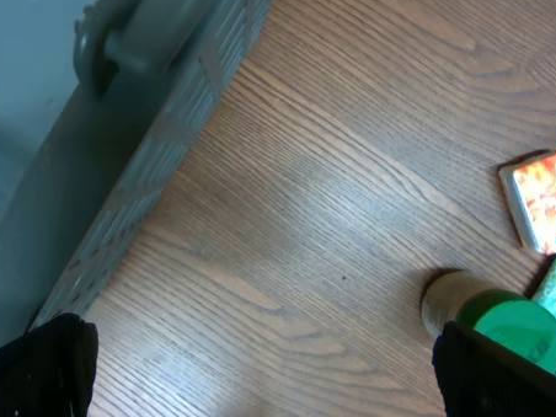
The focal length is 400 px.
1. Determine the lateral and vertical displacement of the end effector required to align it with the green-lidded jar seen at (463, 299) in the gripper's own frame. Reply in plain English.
To line the gripper up with the green-lidded jar seen at (463, 299) in its own frame, it should move 15.0 centimeters right and 12.5 centimeters down.
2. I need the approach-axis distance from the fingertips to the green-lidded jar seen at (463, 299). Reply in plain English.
Projected onto the approach axis, the distance from the fingertips to the green-lidded jar seen at (463, 299) comes to 16.0 centimeters.
